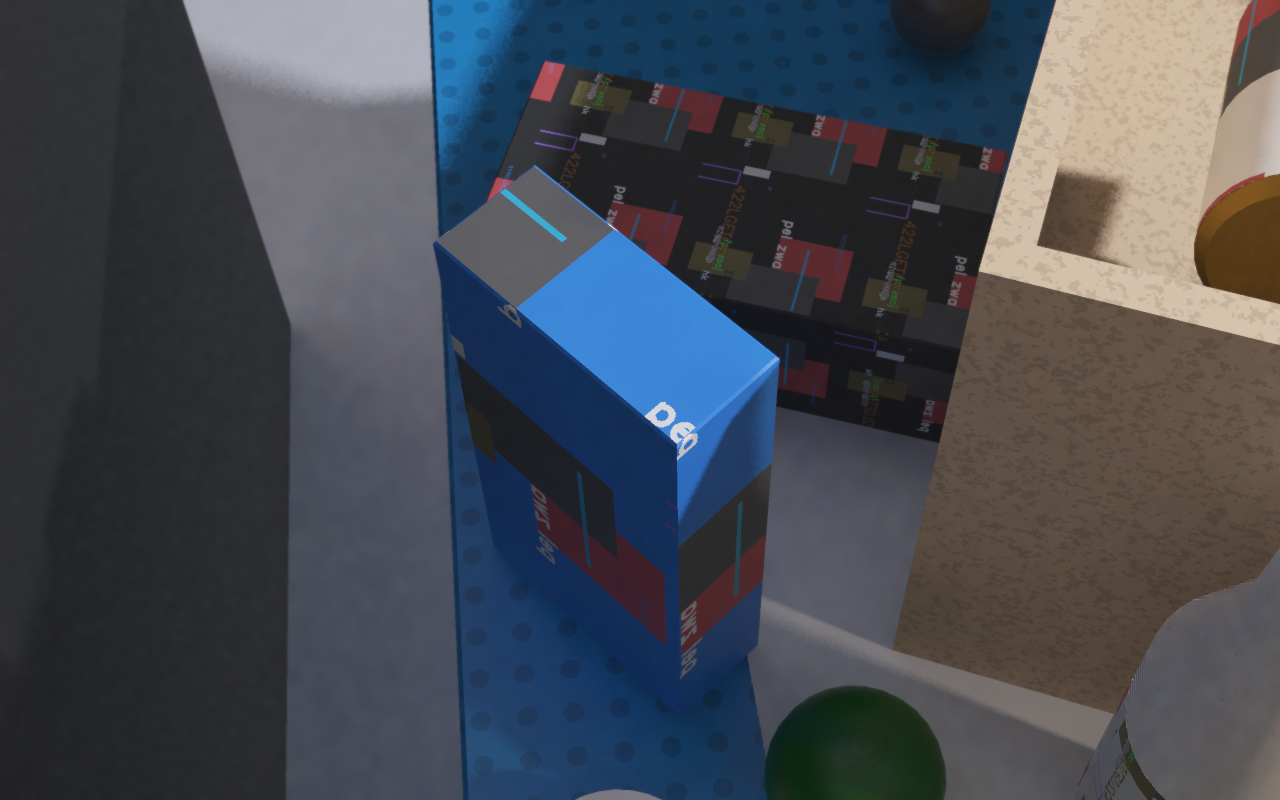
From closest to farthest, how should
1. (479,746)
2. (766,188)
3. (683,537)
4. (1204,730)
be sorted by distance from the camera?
(1204,730)
(683,537)
(479,746)
(766,188)

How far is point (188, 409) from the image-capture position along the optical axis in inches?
43.05

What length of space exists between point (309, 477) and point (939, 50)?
0.82 metres

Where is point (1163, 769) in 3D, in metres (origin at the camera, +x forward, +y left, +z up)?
(0.461, -0.134, -0.095)

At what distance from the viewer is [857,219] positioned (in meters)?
0.64

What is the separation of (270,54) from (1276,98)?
1.27 metres

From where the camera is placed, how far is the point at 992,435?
1.602 ft

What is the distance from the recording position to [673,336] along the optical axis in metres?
0.47

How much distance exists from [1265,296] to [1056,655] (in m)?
0.13

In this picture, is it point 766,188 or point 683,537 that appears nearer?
point 683,537

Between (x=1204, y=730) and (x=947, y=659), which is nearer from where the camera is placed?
(x=1204, y=730)

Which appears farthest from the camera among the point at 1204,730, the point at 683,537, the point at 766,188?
the point at 766,188

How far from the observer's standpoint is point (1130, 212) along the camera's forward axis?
0.71 m

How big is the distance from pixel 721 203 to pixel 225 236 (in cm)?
69.7

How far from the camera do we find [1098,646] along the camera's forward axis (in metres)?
0.57

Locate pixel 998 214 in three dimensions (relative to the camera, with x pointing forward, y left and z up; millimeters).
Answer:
(440, -88, 45)

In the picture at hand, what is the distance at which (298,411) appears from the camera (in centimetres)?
146.7

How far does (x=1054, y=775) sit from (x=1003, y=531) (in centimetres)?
11.1

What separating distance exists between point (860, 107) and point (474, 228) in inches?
11.88

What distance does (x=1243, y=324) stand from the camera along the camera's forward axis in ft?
1.38

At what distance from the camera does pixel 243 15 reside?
67.10 inches

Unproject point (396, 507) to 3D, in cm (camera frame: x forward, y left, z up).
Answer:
(141.7, 19.2, -8.5)
